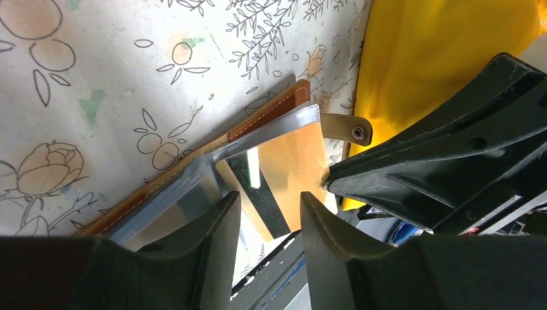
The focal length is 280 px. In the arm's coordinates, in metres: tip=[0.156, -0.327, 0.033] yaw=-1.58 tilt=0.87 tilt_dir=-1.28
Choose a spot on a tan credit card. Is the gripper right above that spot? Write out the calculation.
Tan credit card: pixel (280, 169)
Spot straight below the gripper: (265, 189)
Offset right in the image: about 0.008 m
Offset up in the image: about 0.011 m
Image right, in the arm's axes = (cos(yaw), sin(yaw)) = (cos(-1.58), sin(-1.58)) = (-0.009, -1.000)
Image up, in the arm's axes = (-sin(yaw), cos(yaw)) = (1.000, -0.009)
Move = offset right * image right + offset up * image up = 0.008 * (-0.009, -1.000) + 0.011 * (1.000, -0.009) = (0.011, -0.008) m
Target = tip + move = (0.156, -0.327) + (0.011, -0.008) = (0.167, -0.335) m
Distance to move = sqrt(0.011^2 + (-0.008)^2) = 0.014 m
Lined up (within 0.02 m)? 0.014 < 0.02, so yes
